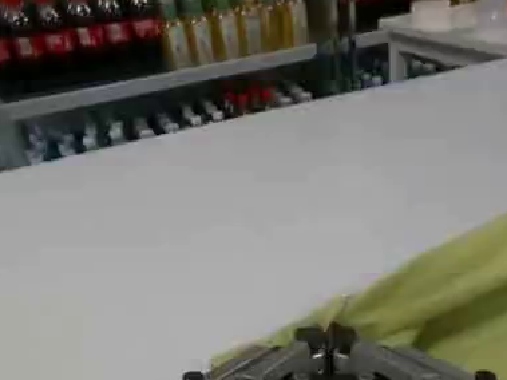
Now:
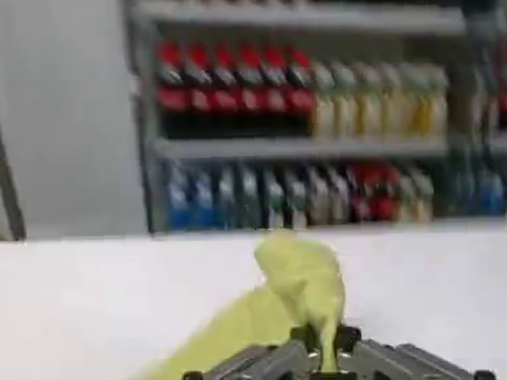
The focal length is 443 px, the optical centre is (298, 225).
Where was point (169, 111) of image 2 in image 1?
out of view
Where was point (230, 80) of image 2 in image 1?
[56, 19]
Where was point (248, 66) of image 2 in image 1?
[74, 0]
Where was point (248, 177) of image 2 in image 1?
[114, 128]
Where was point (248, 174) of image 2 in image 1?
[114, 125]
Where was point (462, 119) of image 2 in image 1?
[321, 20]
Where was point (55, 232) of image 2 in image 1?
out of view
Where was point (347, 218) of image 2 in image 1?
hidden
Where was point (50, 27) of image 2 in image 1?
out of view
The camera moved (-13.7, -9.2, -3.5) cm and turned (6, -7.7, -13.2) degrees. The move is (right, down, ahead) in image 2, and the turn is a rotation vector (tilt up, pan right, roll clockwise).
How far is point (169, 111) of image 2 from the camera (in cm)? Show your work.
In image 1: out of view, so can't triangulate
Depth by eye ≈ 124.3 cm
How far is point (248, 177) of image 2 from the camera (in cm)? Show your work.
In image 1: (114, 128)
Lens distortion: small
Without the rotation = (114, 128) rotated by (-6, 7.7, 13.2) degrees = (203, 148)
Disparity in x = 203 - 248 = -45 px
Pixels from centre = 203 - 298 = -95 px
Depth = (focal length · move right - pixels from centre · move ahead) / disparity = (443 · (-13.7) - (-95) · (-3.5)) / (-45) = (-6069.1 - 332.5) / (-45) = -6401.6 / (-45) = 142.3 cm
